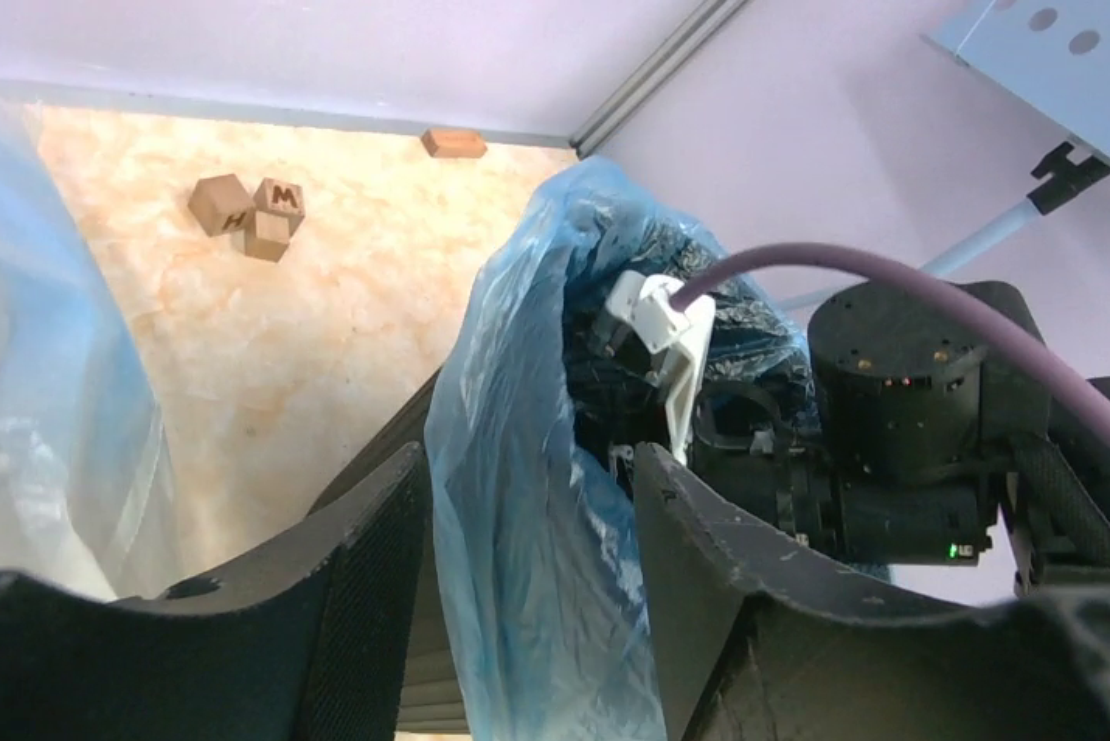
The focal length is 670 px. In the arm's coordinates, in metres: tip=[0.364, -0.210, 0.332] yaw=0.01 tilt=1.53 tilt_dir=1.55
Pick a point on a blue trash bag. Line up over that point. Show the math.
Blue trash bag: at (536, 407)
Spot straight below the gripper: (178, 700)
Gap right in the image ≈ 0.024 m
Gap up in the image ≈ 0.042 m
Image right, in the arm's axes = (cos(yaw), sin(yaw)) = (cos(0.01), sin(0.01)) = (1.000, 0.010)
Image up, in the arm's axes = (-sin(yaw), cos(yaw)) = (-0.010, 1.000)
Move = gap right × image right + gap up × image up = 0.024 × (1.000, 0.010) + 0.042 × (-0.010, 1.000) = (0.024, 0.042) m
Goal = tip + move = (0.364, -0.210) + (0.024, 0.042) = (0.388, -0.168) m
Length of the move = √(0.024² + 0.042²) = 0.048 m
Lined up to begin with (within 0.02 m)? 0.048 ≥ 0.02, so no
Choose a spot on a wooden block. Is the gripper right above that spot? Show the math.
Wooden block: at (221, 202)
Spot straight below the gripper: (178, 700)
Gap right in the image ≈ -0.076 m, ignoring height (the point only appears right of the landing spot because of the viewpoint)
Gap up in the image ≈ 0.309 m
Image right, in the arm's axes = (cos(yaw), sin(yaw)) = (cos(0.01), sin(0.01)) = (1.000, 0.010)
Image up, in the arm's axes = (-sin(yaw), cos(yaw)) = (-0.010, 1.000)
Move = gap right × image right + gap up × image up = -0.076 × (1.000, 0.010) + 0.309 × (-0.010, 1.000) = (-0.079, 0.308) m
Goal = tip + move = (0.364, -0.210) + (-0.079, 0.308) = (0.285, 0.098) m
Length of the move = √((-0.079)² + 0.308²) = 0.318 m
Lined up (within 0.02 m)? 0.318 ≥ 0.02, so no
